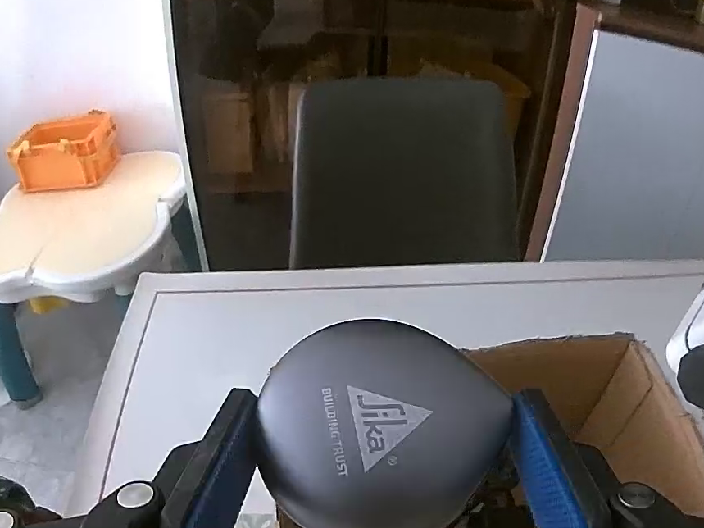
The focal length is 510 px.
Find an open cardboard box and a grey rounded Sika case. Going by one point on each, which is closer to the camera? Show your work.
Open cardboard box: pixel (645, 410), depth ~ 28.7 cm
Grey rounded Sika case: pixel (381, 434), depth ~ 10.2 cm
Depths: 10.2 < 28.7
Closer: grey rounded Sika case
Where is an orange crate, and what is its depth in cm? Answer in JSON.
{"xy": [65, 150], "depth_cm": 108.3}
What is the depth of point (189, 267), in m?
1.300
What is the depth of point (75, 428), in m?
1.125
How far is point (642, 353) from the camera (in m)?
0.292
